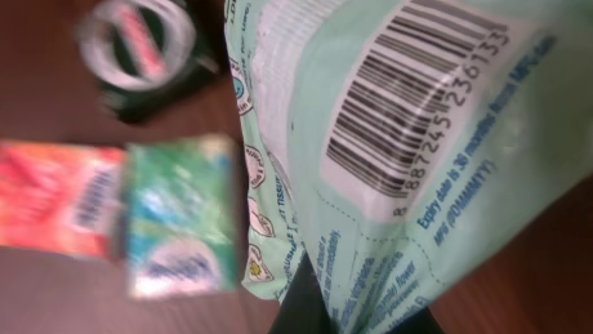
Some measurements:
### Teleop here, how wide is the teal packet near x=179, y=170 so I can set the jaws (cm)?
approx. 4.9 cm

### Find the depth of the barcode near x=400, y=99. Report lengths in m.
approx. 0.059 m

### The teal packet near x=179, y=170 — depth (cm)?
approx. 20.2 cm

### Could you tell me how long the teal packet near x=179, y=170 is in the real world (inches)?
approx. 2.8 in

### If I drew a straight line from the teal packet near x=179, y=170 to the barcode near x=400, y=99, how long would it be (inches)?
approx. 6.6 in

